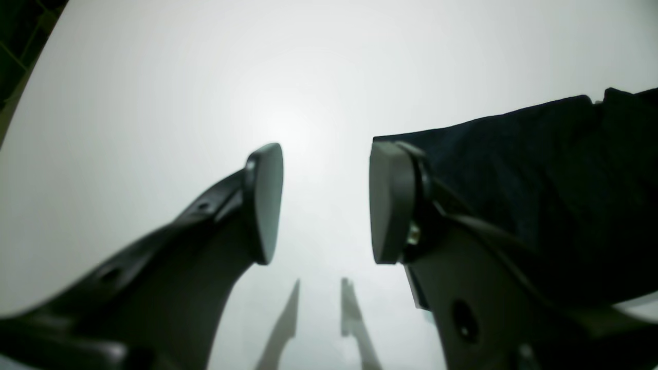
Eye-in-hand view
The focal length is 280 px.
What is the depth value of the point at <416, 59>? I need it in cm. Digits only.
36.1
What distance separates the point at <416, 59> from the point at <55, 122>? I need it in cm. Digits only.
50.9
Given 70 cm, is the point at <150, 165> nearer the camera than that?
Yes
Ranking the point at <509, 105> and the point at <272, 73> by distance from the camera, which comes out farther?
point at <272, 73>
